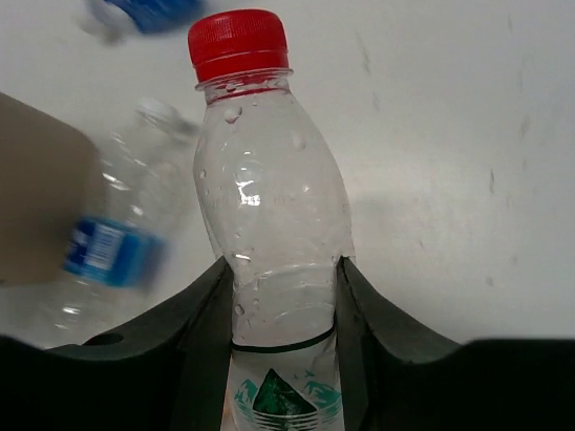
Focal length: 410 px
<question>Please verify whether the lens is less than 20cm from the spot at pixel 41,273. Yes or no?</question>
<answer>No.</answer>
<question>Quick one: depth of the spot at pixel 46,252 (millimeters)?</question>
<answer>344</answer>
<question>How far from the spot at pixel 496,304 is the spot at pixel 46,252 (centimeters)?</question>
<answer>34.9</answer>
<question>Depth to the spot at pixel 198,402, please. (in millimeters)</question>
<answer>85</answer>
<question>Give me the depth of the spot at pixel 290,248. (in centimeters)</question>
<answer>12.7</answer>
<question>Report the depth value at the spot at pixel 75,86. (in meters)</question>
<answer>0.416</answer>
